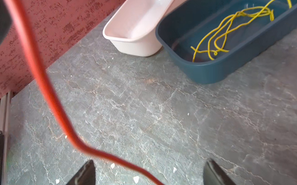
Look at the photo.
What distance separates the point at x=179, y=173 from the camera? A rough figure will do. 0.22 m.
Give me the depth of the point at x=296, y=152. A rough figure will do. 0.18 m.
which is nearer, the point at x=4, y=74 or the point at x=229, y=106 The point at x=229, y=106.
Given 0.47 m, is the point at x=289, y=52 nearer the camera than that? Reply YES or NO. YES.
From where the camera is, is the point at x=178, y=170 the more distant one compared to the point at x=270, y=169? Reply YES or NO. YES.
